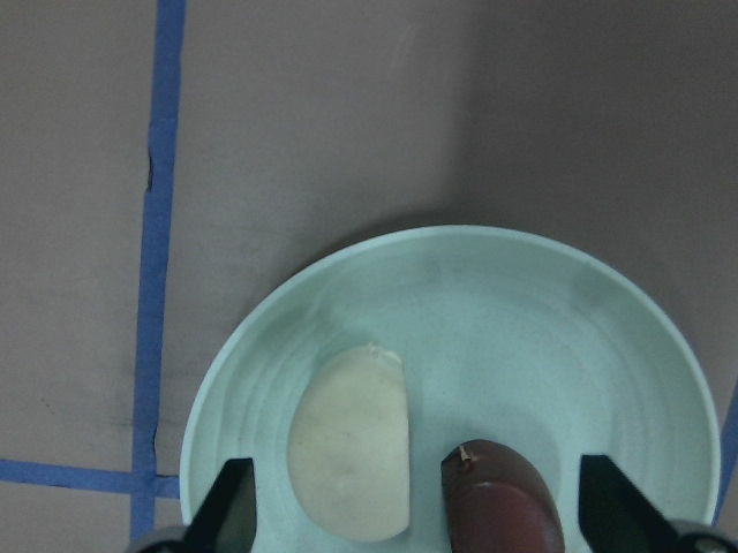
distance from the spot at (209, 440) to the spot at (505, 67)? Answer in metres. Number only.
0.176
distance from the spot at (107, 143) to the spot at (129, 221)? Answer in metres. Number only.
0.030
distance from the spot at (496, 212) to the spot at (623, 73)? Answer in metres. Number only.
0.067
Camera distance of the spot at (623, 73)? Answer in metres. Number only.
0.195
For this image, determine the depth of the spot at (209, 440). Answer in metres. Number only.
0.199
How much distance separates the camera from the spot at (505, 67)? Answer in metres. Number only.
0.194
